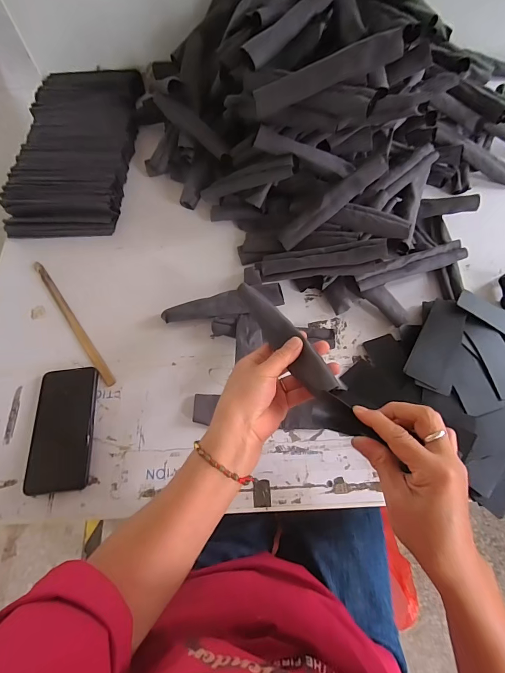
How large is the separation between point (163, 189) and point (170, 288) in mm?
218

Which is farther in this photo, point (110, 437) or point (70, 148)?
point (70, 148)

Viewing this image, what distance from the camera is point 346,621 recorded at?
14.86 inches

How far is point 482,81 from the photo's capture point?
2.412ft

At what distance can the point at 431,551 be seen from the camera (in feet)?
0.879

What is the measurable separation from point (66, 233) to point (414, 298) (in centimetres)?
60.8

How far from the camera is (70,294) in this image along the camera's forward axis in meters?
0.568

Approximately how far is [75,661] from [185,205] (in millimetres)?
609

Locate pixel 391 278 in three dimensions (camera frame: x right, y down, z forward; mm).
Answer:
(212, -88, 523)

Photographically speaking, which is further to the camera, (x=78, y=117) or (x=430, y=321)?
(x=78, y=117)

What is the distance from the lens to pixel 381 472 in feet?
0.993

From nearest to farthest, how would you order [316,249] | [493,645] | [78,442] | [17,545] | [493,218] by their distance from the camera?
[493,645], [78,442], [316,249], [493,218], [17,545]

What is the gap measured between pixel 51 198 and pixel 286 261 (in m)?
0.425

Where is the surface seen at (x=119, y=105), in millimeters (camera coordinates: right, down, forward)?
(-264, -459, 682)

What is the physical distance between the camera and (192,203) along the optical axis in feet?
2.067

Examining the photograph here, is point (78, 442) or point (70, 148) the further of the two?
point (70, 148)

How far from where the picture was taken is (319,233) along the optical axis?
53.6cm

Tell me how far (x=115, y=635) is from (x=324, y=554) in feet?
0.953

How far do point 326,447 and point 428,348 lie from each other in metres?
0.192

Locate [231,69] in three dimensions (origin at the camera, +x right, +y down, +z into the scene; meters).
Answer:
(-0.032, -0.407, 0.523)

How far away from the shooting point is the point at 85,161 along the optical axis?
0.624 meters

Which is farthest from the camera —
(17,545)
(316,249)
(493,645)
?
(17,545)

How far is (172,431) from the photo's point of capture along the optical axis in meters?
0.472
